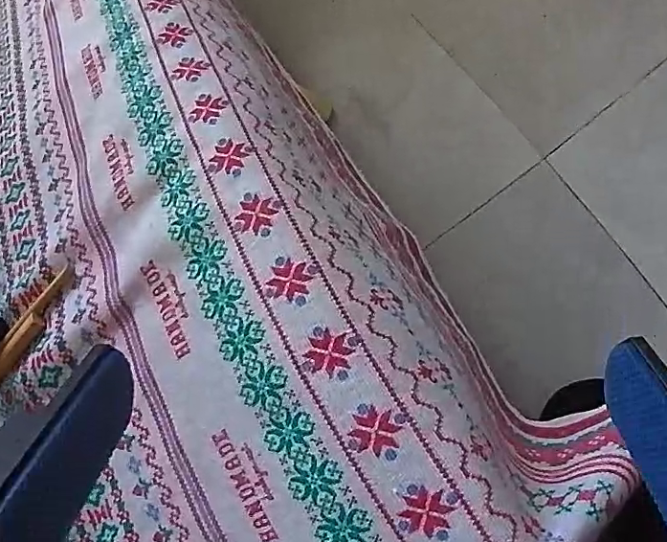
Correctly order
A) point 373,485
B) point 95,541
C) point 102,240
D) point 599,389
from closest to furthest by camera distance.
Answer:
1. point 373,485
2. point 95,541
3. point 102,240
4. point 599,389

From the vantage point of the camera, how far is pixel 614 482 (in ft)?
0.57

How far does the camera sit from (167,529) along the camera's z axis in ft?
0.62

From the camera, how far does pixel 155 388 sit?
0.20 metres

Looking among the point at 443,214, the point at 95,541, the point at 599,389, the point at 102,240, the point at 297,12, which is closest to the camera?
the point at 95,541

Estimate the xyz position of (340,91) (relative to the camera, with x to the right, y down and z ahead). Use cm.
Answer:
(0.6, -18.4, 58.9)

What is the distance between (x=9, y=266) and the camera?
0.853 ft

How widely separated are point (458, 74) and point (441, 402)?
1.447ft

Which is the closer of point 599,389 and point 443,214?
point 599,389

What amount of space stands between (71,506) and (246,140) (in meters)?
0.16

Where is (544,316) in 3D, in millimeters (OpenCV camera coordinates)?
(171, 40, 463)

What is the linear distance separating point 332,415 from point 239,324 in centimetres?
4.5

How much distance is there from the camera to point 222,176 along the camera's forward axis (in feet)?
0.70

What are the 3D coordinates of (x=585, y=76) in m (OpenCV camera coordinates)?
(0.233, -0.176, 0.489)

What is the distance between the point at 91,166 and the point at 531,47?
0.44 m

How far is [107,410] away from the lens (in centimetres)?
10.0

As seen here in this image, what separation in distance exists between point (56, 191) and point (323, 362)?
0.16 meters

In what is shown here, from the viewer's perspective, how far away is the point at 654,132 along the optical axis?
45.3cm

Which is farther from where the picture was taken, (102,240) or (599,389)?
(599,389)

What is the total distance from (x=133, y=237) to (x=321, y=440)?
0.367 feet

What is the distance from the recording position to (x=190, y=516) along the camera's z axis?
187 millimetres

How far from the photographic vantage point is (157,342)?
210mm

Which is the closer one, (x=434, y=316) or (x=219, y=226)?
(x=219, y=226)
